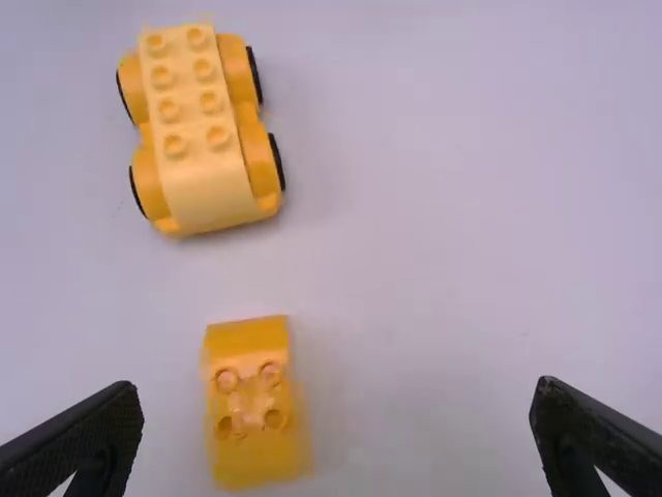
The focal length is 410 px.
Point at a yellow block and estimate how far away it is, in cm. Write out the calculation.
Position in the image: (259, 445)
Edge pixels: (207, 409), (299, 394)
Size in pixels = √((299 - 207)² + (409 - 394)²) = 93 px
Physical size ≈ 3.1 cm
Distance from the camera = focal length × physical size / size in pixels = 410 × 3.1 / 93 = 13.7 cm
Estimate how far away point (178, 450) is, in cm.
15.5
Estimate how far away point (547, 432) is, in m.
0.088
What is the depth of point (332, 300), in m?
0.176
